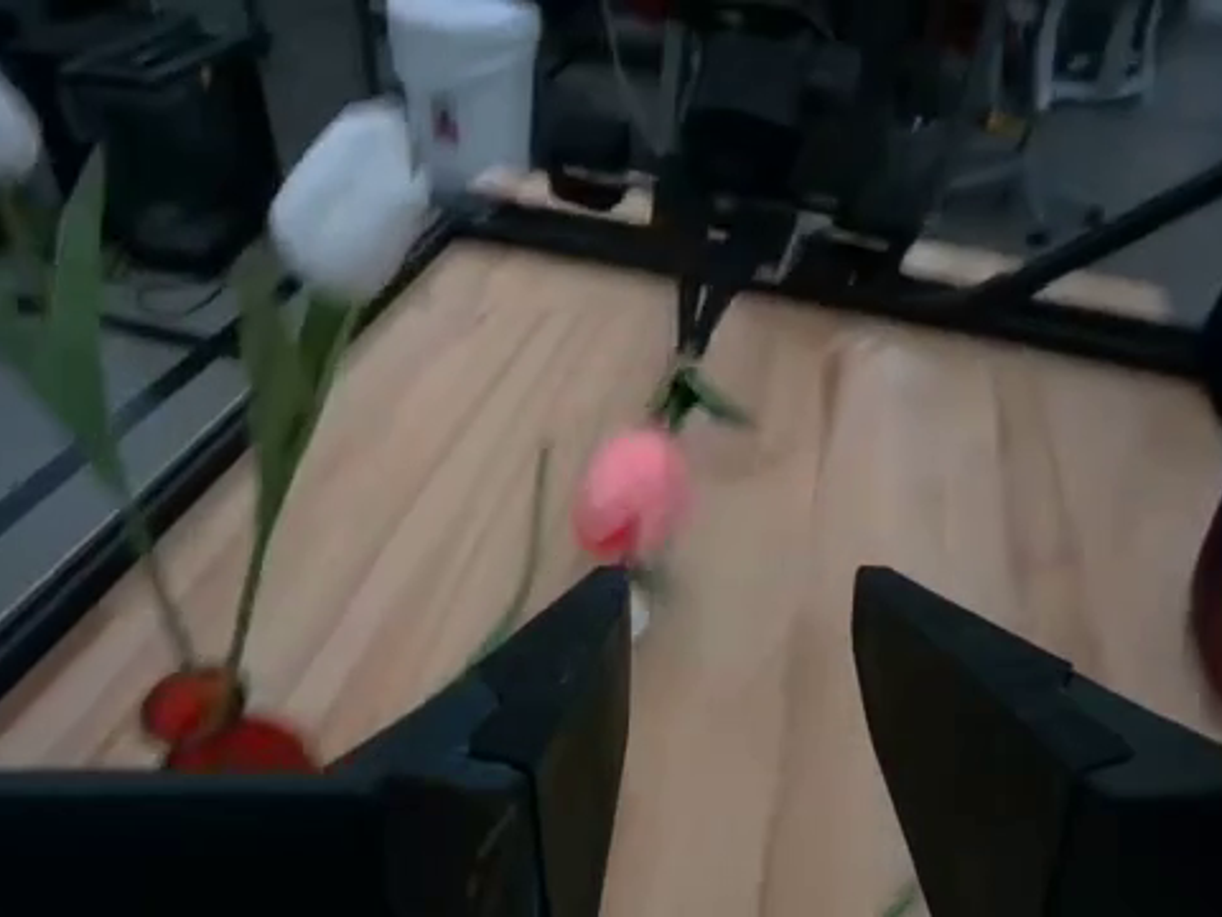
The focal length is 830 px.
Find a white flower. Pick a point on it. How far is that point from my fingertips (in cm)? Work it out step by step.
Where the fingertips would meet: pixel (751, 610), depth ≈ 11.0 cm
White flower: pixel (350, 205), depth ≈ 20.8 cm
Ahead = object depth − fingertip depth = 20.8 − 11.0 = 9.8 cm
Right of the fingertips ≈ -9.2 cm
Down from the fingertips ≈ -8.5 cm
Distance = √(ahead² + right² + down²) = √(9.8² + (-9.2)² + (-8.5)²) = 15.9 cm
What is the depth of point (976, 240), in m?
2.956
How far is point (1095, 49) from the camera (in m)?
2.782
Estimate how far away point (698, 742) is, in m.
0.431
